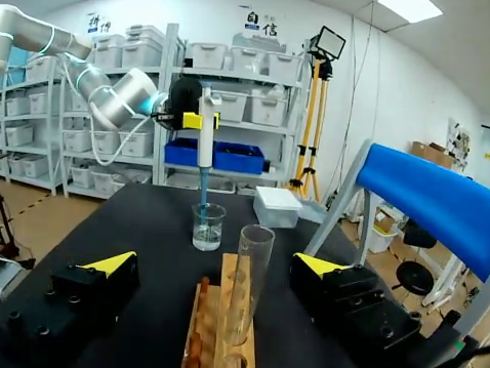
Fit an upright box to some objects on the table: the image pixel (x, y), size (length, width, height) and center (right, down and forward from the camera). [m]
1. glass beaker: [256, 231], [0.022, 0.020, 0.206], [-0.006, 0.127, 0.159] m

